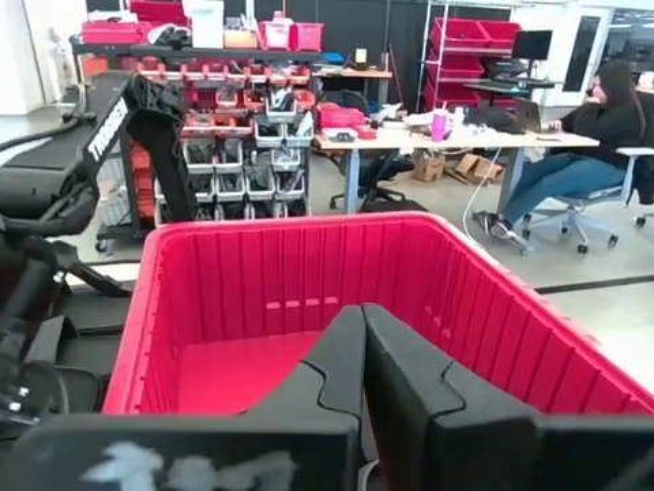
Input: Quick check: how far is point x=469, y=214 from point x=267, y=313, in centimeters?
Output: 296cm or so.
Input: What's the camera depth reading for point x=350, y=278, in centimeters?
Output: Estimated at 71cm.
Input: Compute the depth of point x=48, y=190 in camera coordinates. Use centimeters.
Output: The depth is 37cm.
Input: Is it the case that point x=267, y=313 is closer to the camera than point x=4, y=29? (Y/N)
Output: Y
Input: How far into the scene is point x=567, y=150, counting from the camera, in centimeters?
Output: Around 308cm.
